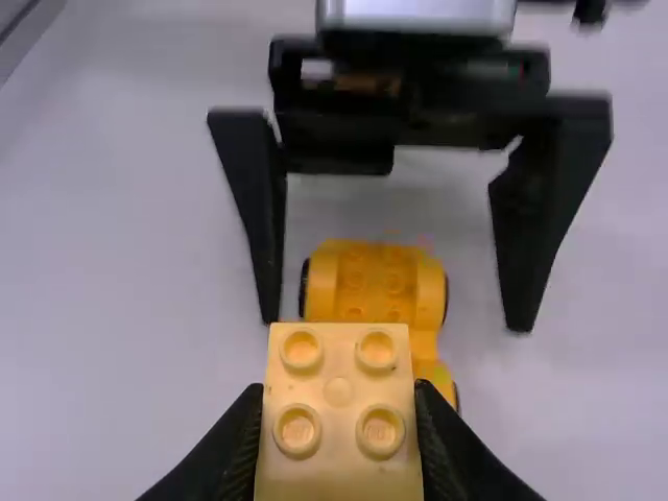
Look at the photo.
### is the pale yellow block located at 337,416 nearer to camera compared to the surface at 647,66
yes

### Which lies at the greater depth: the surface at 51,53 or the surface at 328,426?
The surface at 51,53 is deeper.

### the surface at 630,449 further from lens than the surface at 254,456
yes

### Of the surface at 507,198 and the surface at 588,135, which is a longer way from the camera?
The surface at 507,198 is the farther one.

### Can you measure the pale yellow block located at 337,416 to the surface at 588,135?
They're about 12.4cm apart.

